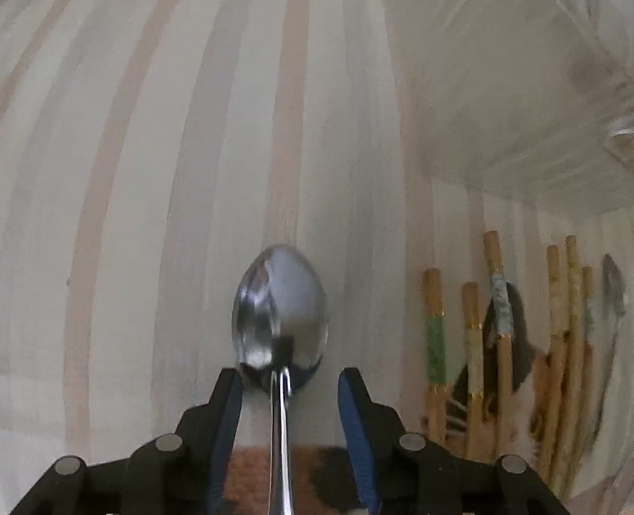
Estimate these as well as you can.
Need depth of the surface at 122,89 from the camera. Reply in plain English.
The depth of the surface at 122,89 is 13.5 centimeters.
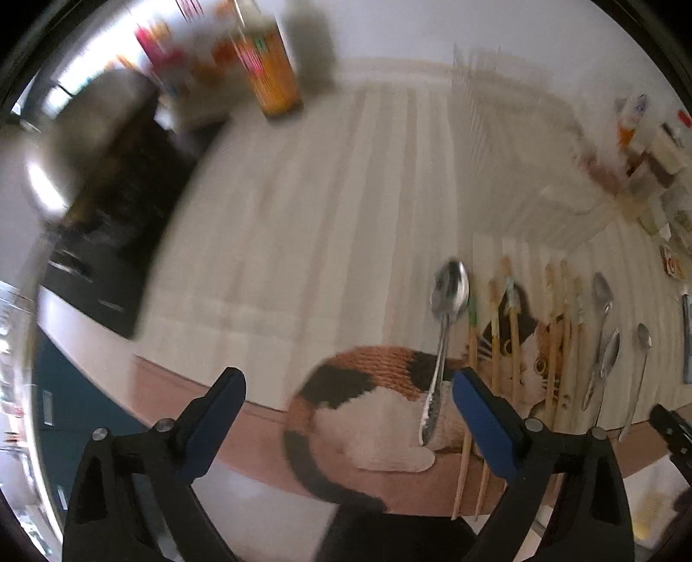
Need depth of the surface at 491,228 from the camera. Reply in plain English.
The depth of the surface at 491,228 is 23.7 centimeters.
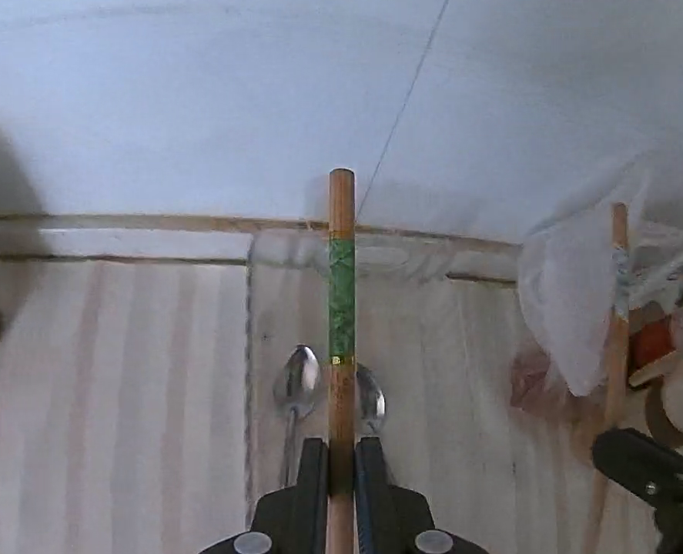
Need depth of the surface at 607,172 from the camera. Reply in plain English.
The depth of the surface at 607,172 is 31.1 centimeters.
